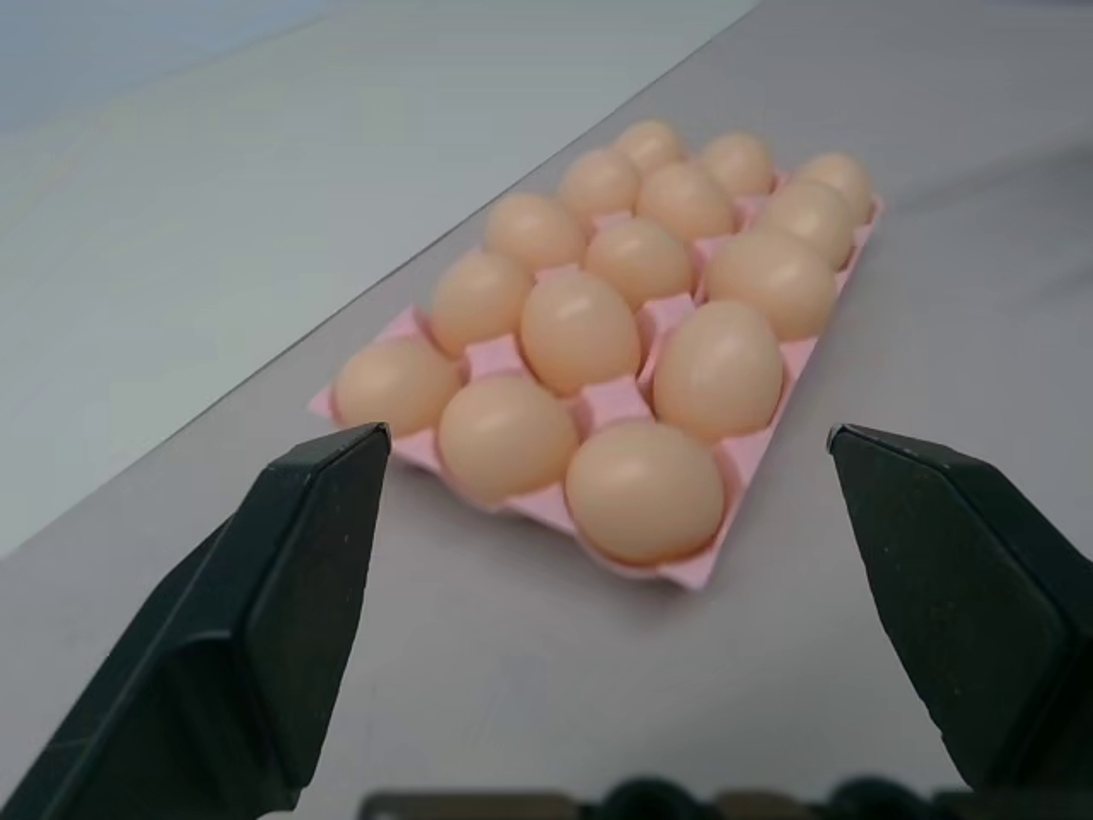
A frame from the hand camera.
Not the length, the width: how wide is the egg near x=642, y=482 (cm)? Edge to edge, the egg near x=642, y=482 spans 4.2 cm.
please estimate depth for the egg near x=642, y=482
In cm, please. The distance from the camera to the egg near x=642, y=482 is 17.0 cm.
